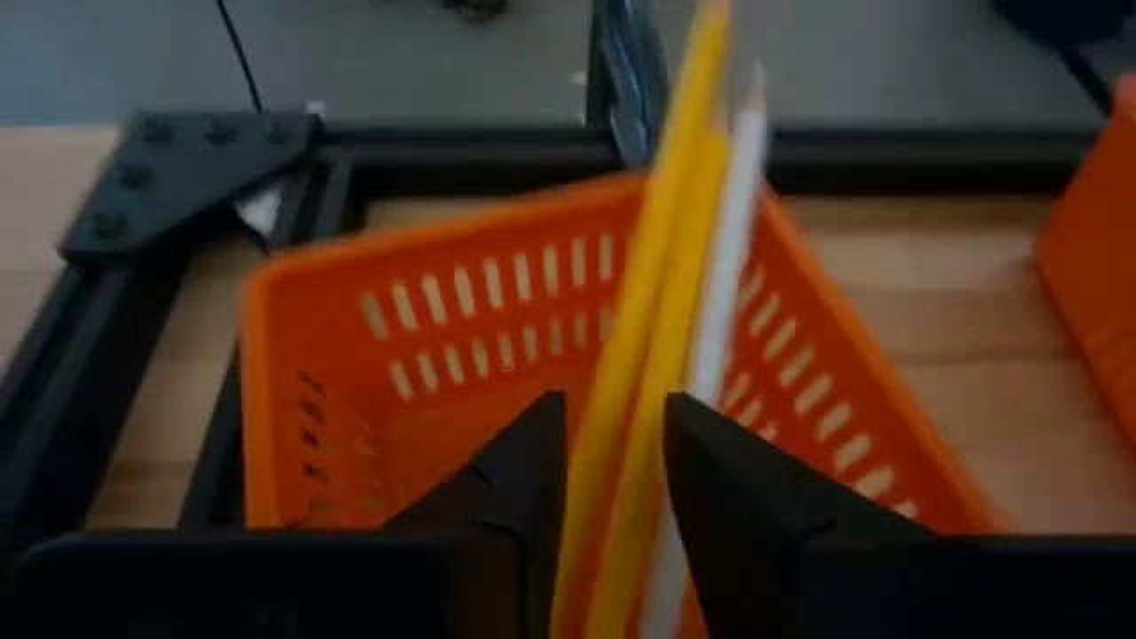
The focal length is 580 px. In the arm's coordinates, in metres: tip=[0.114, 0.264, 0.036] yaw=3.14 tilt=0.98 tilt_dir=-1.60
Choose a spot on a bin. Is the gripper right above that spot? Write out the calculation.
Bin: at (428, 357)
Spot straight below the gripper: (619, 446)
Error right in the image ≈ -0.045 m
Error up in the image ≈ 0.028 m
Image right, in the arm's axes = (cos(yaw), sin(yaw)) = (cos(3.14), sin(3.14)) = (-1.000, 0.002)
Image up, in the arm's axes = (-sin(yaw), cos(yaw)) = (-0.002, -1.000)
Move = error right × image right + error up × image up = -0.045 × (-1.000, 0.002) + 0.028 × (-0.002, -1.000) = (0.045, -0.028) m
New position = tip + move = (0.114, 0.264) + (0.045, -0.028) = (0.159, 0.236) m
Distance to move = √(0.045² + (-0.028)²) = 0.053 m
Lined up (within 0.02 m)? 0.053 ≥ 0.02, so no
